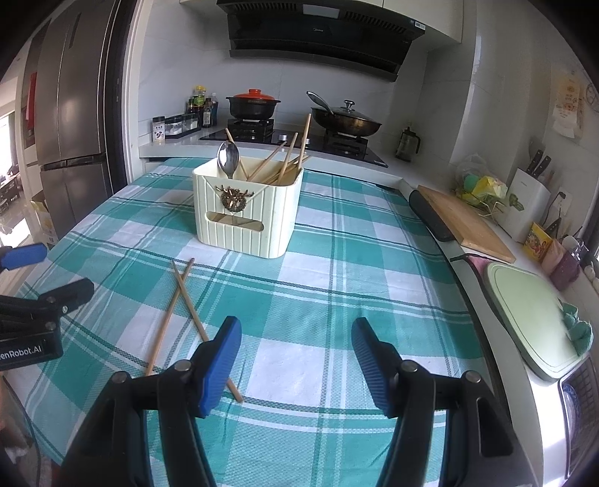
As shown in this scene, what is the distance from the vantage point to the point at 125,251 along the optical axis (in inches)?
12.84

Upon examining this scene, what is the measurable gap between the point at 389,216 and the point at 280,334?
452 millimetres

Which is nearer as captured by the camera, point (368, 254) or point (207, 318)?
point (207, 318)

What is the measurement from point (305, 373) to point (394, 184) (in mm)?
722

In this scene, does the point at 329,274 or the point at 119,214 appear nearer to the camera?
the point at 329,274

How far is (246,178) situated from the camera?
40.2cm

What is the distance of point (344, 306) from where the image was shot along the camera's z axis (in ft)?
1.03

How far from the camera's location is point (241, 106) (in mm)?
810

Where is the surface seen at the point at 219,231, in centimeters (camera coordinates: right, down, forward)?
(-11.9, -4.3, 35.0)

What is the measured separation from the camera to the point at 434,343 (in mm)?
272

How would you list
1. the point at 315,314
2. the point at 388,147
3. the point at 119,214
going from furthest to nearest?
the point at 388,147
the point at 119,214
the point at 315,314

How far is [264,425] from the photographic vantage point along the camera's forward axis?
17.7 centimetres

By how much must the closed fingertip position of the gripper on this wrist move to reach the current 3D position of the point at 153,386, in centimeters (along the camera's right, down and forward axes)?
(-5.4, 1.1, -6.4)

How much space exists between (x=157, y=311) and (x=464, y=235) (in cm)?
56.1

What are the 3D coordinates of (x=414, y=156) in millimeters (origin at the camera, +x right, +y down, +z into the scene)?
(635, -546, 1017)

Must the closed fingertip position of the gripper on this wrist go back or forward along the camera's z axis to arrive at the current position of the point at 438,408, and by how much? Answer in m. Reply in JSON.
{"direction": "back", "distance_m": 0.069}

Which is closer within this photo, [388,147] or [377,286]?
[377,286]

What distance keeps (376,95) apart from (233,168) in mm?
1090

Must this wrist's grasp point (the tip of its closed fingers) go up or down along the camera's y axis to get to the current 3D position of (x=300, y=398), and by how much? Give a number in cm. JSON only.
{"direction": "down", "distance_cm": 10.6}

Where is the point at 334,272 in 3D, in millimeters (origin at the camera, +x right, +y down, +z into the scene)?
(63, 22, 365)

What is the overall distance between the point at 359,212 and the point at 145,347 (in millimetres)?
528

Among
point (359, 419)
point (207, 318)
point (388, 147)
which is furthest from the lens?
point (388, 147)

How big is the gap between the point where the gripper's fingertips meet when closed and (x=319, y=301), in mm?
189

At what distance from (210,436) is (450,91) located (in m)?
1.28

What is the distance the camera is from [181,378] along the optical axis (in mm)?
66

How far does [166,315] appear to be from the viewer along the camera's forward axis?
0.25 m

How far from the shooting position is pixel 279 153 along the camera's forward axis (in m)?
0.72
